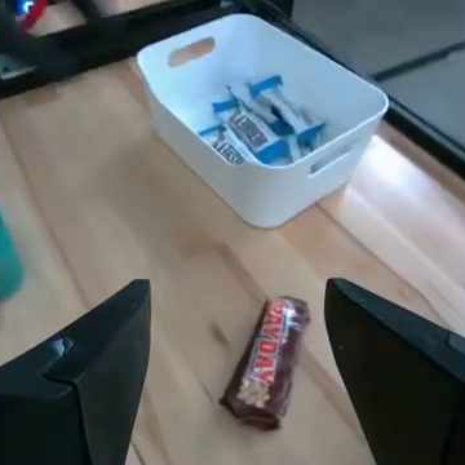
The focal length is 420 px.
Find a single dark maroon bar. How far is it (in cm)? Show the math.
Position in the image: (270, 359)
Endpoints: (245, 424), (301, 300)
Size in pixels = √((301 - 245)² + (424 - 300)²) = 136 px
Physical size ≈ 8.9 cm
Depth = focal length · physical size / size in pixels = 420 · 8.9 / 136 = 27.5 cm
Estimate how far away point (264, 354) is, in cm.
26.6
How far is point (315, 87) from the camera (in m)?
0.394
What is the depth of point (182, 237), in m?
0.354
